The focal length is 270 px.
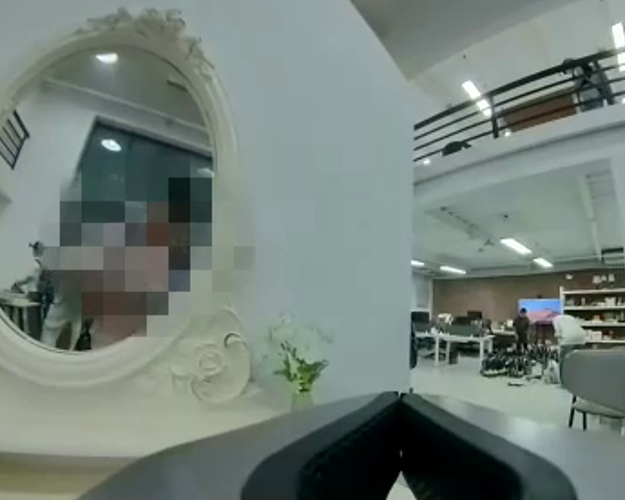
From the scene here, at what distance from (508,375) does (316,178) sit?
5.650 m

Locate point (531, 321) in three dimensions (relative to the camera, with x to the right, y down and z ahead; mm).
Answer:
(4886, 1674, 4775)

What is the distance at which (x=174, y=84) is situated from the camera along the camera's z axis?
54.7 centimetres

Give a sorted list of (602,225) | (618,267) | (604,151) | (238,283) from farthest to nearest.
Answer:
(618,267) > (602,225) > (604,151) > (238,283)

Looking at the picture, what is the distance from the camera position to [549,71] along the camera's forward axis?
6.794ft

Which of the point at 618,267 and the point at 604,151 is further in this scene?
the point at 618,267

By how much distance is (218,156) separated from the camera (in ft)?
1.857

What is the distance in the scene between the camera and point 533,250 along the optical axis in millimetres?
4443

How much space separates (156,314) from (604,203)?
14.868 ft

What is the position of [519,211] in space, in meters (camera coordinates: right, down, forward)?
(2.907, -0.606, 3.164)

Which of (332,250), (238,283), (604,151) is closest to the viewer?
(238,283)

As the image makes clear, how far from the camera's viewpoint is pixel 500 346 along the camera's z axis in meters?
4.844

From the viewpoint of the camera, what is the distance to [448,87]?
4305 mm

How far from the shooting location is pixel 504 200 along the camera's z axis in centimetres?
290.1

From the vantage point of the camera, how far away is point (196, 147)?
1.864 feet

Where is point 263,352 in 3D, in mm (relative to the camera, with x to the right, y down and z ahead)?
(-93, 182, 490)

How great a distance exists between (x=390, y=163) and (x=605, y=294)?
7.343 metres

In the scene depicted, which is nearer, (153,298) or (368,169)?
(153,298)

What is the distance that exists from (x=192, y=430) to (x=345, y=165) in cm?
72.5

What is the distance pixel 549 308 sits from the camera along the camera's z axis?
4.633 metres

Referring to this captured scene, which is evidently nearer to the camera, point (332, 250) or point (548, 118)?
point (332, 250)

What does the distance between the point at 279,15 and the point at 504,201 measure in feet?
11.219

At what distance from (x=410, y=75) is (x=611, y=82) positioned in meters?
3.416
